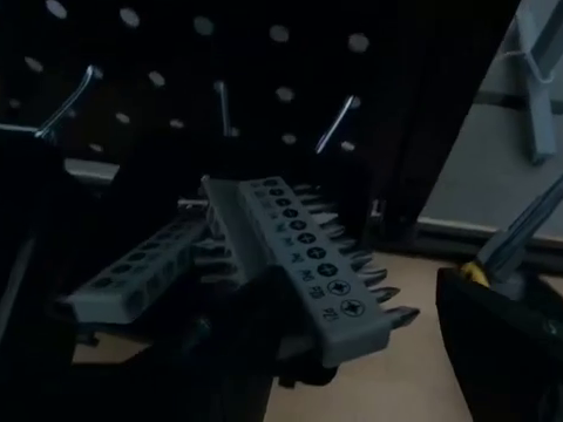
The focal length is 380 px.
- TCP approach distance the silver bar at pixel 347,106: 8.8cm.
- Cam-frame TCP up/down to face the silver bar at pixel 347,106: Up.
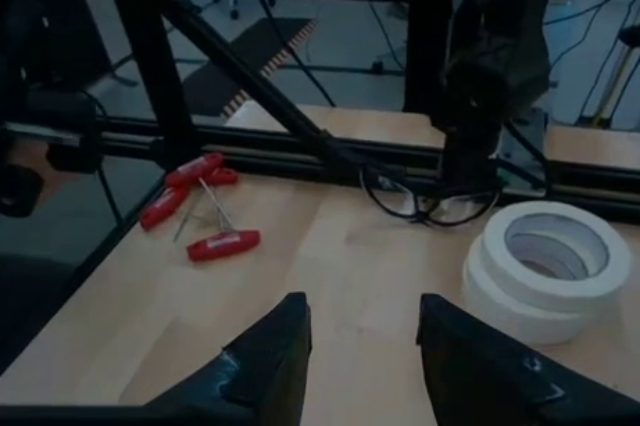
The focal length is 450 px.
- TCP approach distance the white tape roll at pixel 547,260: 27.5cm.
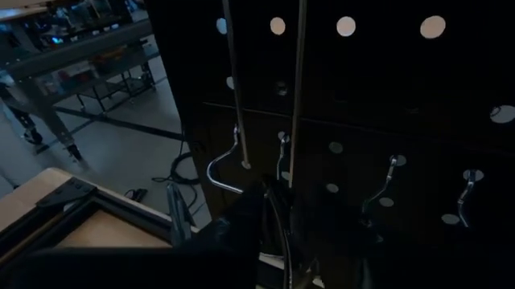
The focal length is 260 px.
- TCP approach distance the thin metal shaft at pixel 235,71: 5.4cm.
